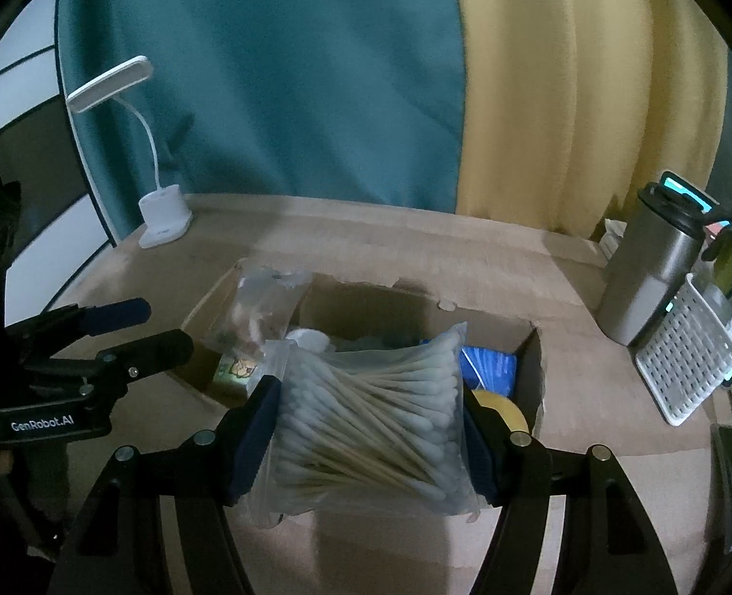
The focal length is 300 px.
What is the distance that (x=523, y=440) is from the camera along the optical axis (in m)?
0.070

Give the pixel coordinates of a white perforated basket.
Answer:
(689,361)

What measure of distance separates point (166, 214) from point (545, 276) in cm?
59.8

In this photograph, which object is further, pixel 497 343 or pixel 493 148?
pixel 493 148

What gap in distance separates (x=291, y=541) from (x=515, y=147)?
477mm

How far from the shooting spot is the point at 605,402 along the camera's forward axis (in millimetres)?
195

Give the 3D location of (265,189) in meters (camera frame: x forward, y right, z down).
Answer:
(0.516, -0.190, -0.204)

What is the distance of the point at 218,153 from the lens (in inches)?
18.35

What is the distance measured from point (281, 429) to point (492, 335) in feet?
0.537

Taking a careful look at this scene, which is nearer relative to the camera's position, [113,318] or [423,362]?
[423,362]

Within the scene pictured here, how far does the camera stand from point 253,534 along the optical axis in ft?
0.485

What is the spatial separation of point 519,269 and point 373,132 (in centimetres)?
27.4

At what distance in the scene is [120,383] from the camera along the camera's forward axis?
0.093 m

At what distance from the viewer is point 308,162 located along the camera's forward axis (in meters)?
0.449

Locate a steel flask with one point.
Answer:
(651, 273)

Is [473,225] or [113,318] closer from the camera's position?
[113,318]

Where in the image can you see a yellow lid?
(506, 412)

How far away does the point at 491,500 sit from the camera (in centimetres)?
6.2

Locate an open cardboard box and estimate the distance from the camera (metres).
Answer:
(532, 371), 0.170 metres

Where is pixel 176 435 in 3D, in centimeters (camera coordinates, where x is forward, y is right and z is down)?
(20.1, -16.5, 12.0)

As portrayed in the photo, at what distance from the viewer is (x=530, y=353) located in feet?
0.601
